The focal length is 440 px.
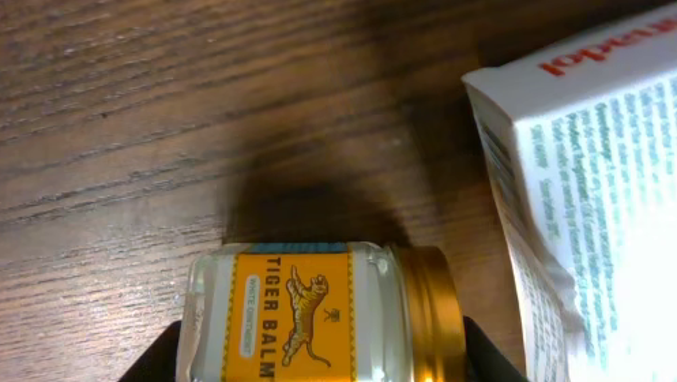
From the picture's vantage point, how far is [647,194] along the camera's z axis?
0.070m

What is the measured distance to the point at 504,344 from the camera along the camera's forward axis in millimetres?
127

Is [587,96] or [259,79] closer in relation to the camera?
[587,96]

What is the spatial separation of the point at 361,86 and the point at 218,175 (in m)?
0.037

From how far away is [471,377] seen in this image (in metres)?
0.070

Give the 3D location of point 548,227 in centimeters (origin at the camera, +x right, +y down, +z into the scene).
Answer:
(3.4, 0.6, 7.3)

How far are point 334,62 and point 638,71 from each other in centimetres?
5.0

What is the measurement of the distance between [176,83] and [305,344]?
56mm

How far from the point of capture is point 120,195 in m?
0.098

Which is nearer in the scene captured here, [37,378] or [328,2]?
[328,2]

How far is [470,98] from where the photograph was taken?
0.286ft

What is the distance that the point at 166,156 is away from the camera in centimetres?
9.4

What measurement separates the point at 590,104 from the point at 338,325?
5.2 centimetres

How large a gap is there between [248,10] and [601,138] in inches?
2.49

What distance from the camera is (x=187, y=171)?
0.096 meters

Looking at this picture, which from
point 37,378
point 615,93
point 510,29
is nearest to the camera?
point 615,93

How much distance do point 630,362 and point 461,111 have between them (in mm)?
59

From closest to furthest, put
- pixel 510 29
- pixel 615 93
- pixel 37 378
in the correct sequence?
pixel 615 93
pixel 510 29
pixel 37 378

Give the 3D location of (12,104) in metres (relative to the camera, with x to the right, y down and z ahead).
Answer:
(-0.066, -0.018, 0.087)

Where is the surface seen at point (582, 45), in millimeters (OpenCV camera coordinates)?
(43, -26, 78)

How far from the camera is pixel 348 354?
0.073m

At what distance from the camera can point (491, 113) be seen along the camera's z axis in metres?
0.075

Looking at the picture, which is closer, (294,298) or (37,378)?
(294,298)
